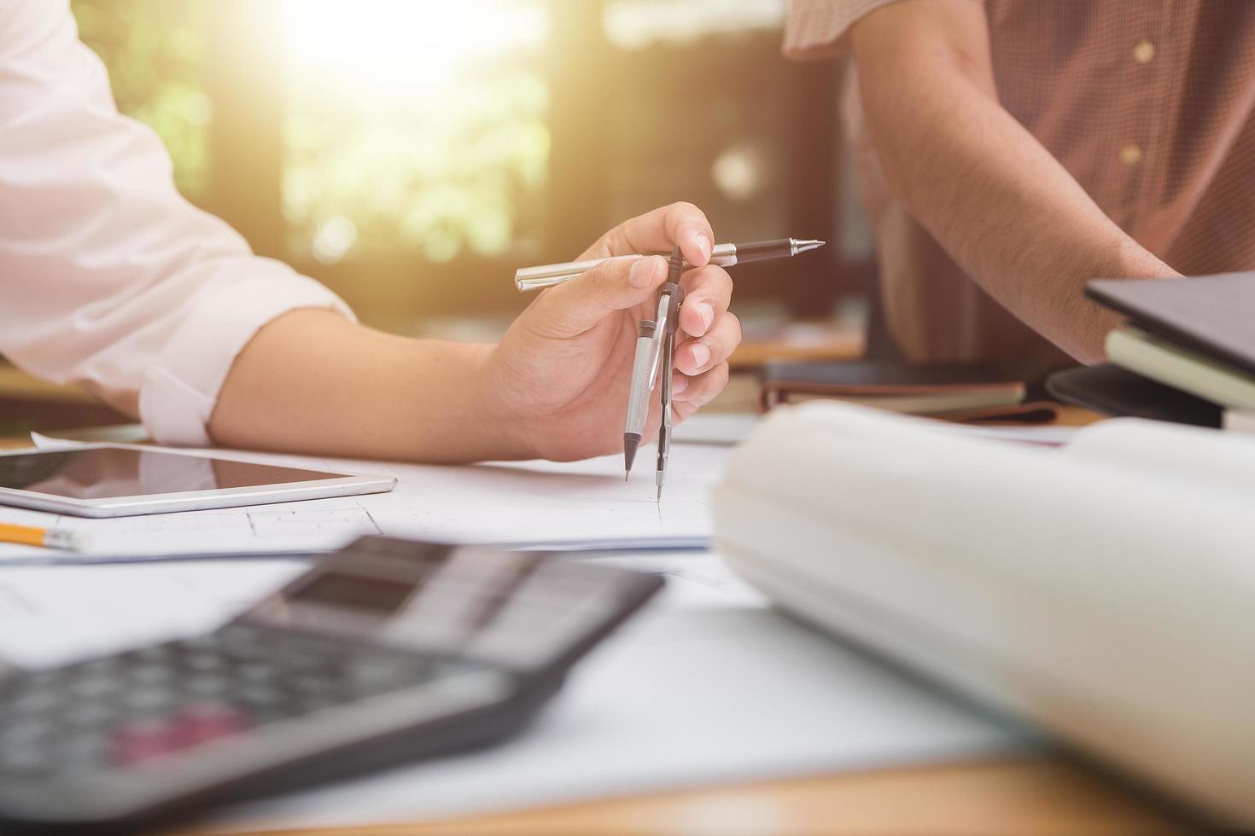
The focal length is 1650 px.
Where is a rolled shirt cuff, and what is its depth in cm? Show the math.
Pixel: (218, 347)
Opposite edges: (144, 425), (293, 272)
Size in the image = sqrt((293 - 144)^2 + (425 - 272)^2) = 214 px
Actual size ≈ 10.3 cm
Depth = focal length * actual size / size in the image = 1650 * 10.3 / 214 = 79.4 cm
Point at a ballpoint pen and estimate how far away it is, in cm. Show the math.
Pixel: (715, 258)
Opposite edges: (515, 278), (824, 243)
Size in the image = sqrt((824 - 515)^2 + (278 - 243)^2) = 311 px
Actual size ≈ 13.8 cm
Depth = focal length * actual size / size in the image = 1650 * 13.8 / 311 = 73.2 cm
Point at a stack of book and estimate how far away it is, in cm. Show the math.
Pixel: (905, 390)
Opposite edges: (762, 377), (1051, 405)
Size in the image = sqrt((1051 - 762)^2 + (405 - 377)^2) = 290 px
Actual size ≈ 15.2 cm
Depth = focal length * actual size / size in the image = 1650 * 15.2 / 290 = 86.5 cm
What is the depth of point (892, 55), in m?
0.932
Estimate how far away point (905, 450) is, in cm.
45.3
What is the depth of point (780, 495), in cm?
47.2
